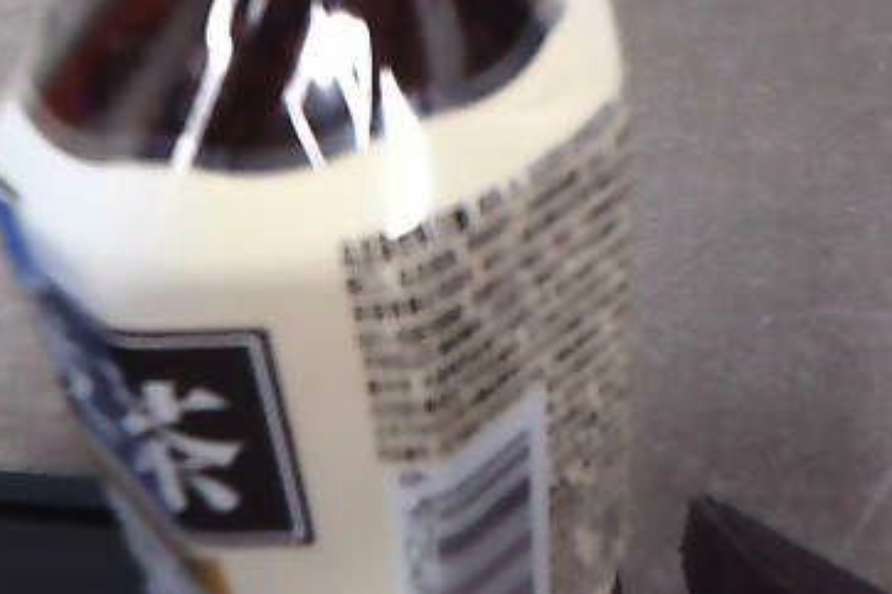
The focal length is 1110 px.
how much do we shift the wrist sideways to center the fingers on the bottle at <326, 301>
Answer in m.
right by 0.002
How much should the hand move up or down, in its own frame, to line up with the bottle at <326, 301>? Answer in m.
up by 0.043
